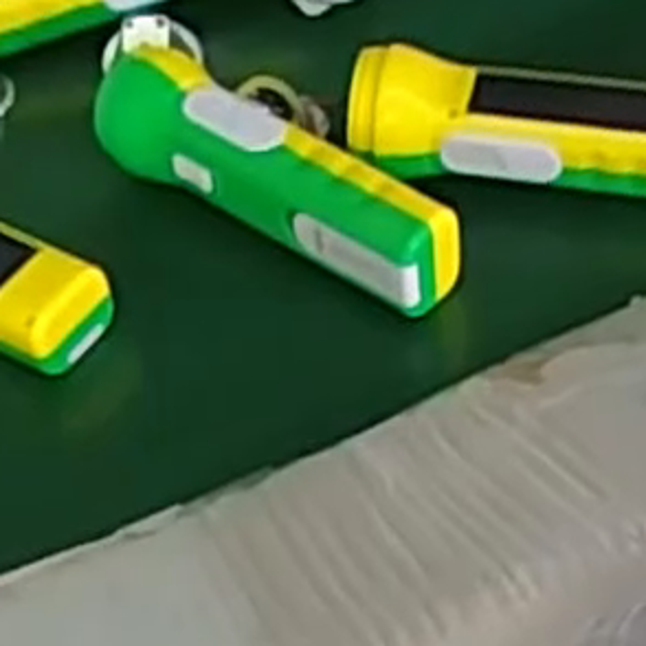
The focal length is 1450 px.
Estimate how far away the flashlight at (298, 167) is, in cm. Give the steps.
Endpoints: (101, 78), (456, 286)
True size ≈ 16.1 cm
Apparent size = √((456 − 101)² + (286 − 78)²) = 411 px
Distance = focal length × true size ÷ apparent size = 1450 × 16.1 ÷ 411 = 56.8 cm
